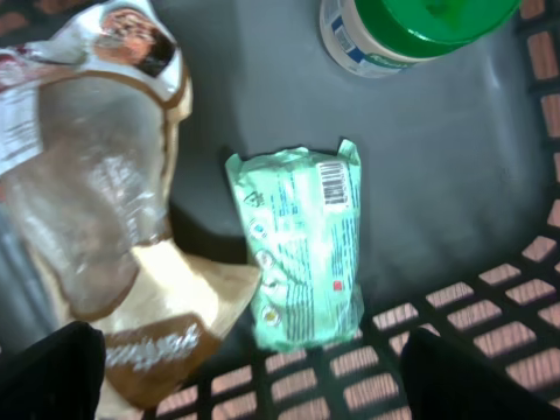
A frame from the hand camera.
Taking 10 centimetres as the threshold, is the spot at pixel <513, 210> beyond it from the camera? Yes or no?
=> yes
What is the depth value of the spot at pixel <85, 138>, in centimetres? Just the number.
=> 17
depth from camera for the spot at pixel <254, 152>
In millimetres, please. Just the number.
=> 233
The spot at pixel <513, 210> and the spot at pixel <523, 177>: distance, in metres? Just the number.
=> 0.02
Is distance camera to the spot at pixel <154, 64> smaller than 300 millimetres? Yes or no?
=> yes
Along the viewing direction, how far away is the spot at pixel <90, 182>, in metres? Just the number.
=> 0.18
